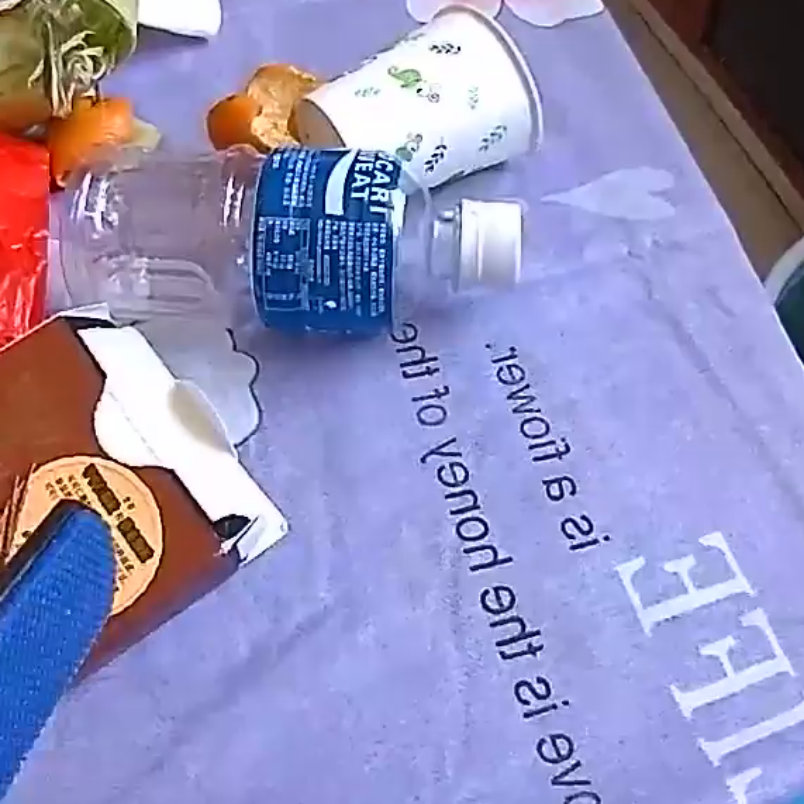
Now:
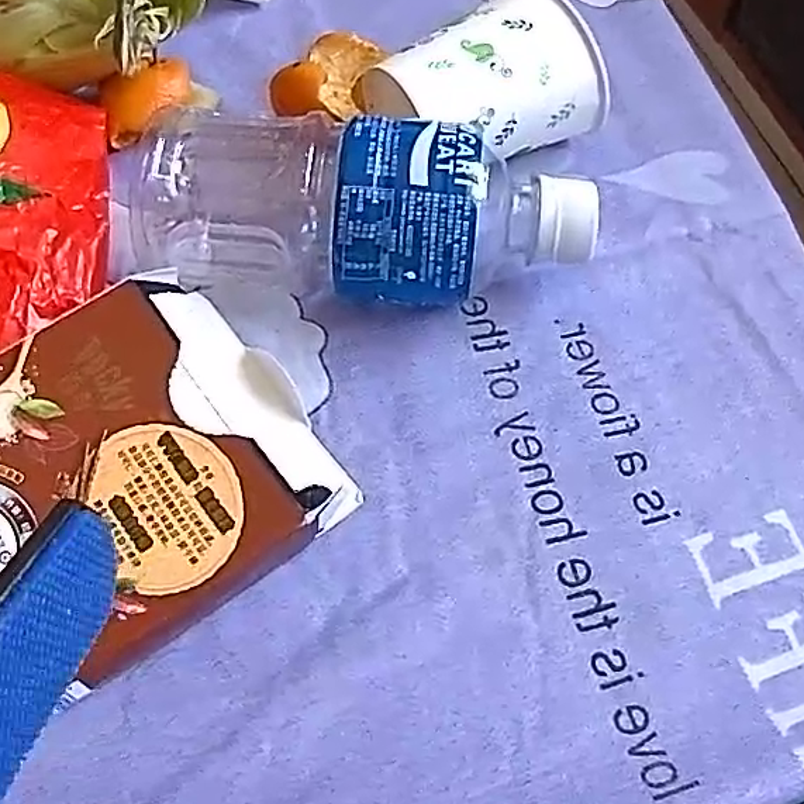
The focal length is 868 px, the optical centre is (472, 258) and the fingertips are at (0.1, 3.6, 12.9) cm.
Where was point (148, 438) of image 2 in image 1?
[74, 470]
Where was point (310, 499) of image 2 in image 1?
[227, 528]
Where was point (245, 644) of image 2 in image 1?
[176, 671]
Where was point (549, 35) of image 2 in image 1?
[478, 59]
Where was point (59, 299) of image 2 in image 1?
out of view
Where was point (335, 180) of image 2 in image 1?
[253, 212]
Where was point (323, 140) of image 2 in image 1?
[242, 172]
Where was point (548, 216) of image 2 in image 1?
[470, 241]
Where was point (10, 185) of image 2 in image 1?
out of view
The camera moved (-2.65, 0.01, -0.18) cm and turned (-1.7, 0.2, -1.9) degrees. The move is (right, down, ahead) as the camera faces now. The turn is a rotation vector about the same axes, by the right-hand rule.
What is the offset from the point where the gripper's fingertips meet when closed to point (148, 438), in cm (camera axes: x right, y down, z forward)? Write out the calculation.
Same point in image 1: (74, 470)
Lens distortion: too large to triangulate
Depth: about 23.6 cm
Right of the camera: about -9.4 cm
Down from the camera: about 5.2 cm
From the fingertips = (right, down, depth) - fingertips = (-9.4, 5.2, 23.6) - (0.1, 3.6, 12.9) = (-9.5, 1.6, 10.7) cm
Between the fingers? no
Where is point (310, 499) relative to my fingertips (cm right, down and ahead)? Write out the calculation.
Same point in image 1: (227, 528)
Lens distortion: too large to triangulate
Depth: about 23.5 cm
Right of the camera: about -4.6 cm
Down from the camera: about 6.8 cm
From the fingertips = (right, down, depth) - fingertips = (-4.6, 6.8, 23.5) - (0.1, 3.6, 12.9) = (-4.7, 3.2, 10.6) cm
Between the fingers? no
